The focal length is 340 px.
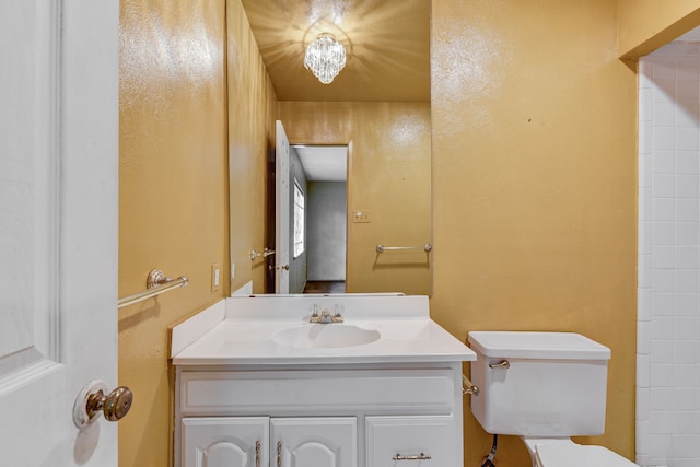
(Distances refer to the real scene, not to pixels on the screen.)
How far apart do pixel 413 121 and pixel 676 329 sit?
5.01 ft

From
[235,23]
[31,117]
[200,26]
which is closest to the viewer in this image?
[31,117]

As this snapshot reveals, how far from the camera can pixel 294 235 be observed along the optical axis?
1.64 meters

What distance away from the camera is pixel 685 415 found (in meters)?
1.52

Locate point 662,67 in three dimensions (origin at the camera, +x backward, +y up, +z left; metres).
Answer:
(-1.55, 0.76, -1.43)

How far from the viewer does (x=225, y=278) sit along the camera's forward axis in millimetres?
1503

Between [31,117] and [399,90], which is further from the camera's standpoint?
[399,90]

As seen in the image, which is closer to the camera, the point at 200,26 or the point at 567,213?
the point at 200,26

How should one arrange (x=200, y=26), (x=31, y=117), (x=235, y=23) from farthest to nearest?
1. (x=235, y=23)
2. (x=200, y=26)
3. (x=31, y=117)

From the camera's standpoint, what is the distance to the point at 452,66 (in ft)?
5.07

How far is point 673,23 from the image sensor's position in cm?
131

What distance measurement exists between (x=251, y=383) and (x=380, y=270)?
74 cm

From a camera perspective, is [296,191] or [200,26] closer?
[200,26]

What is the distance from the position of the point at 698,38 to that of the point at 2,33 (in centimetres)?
236

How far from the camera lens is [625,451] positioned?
1.53 meters

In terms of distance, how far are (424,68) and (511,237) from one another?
88 cm

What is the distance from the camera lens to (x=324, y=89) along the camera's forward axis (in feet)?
5.19

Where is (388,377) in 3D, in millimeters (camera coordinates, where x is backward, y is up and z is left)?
(-1077, -461, -124)

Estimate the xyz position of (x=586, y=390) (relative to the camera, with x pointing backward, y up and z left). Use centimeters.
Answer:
(-131, -61, -92)

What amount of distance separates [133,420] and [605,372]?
5.32 feet

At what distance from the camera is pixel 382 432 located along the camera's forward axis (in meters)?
1.06

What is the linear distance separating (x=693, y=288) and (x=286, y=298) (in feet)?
6.12

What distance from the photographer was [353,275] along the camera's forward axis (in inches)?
61.7
